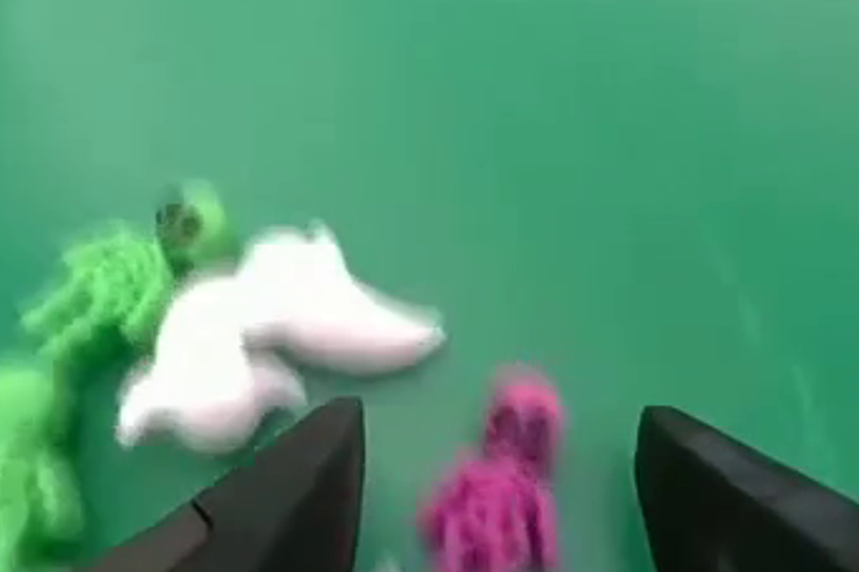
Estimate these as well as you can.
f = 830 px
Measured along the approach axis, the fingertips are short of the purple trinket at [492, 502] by 0.6 centimetres.
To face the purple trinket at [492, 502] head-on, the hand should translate 0.0 centimetres left and 1.5 centimetres down.
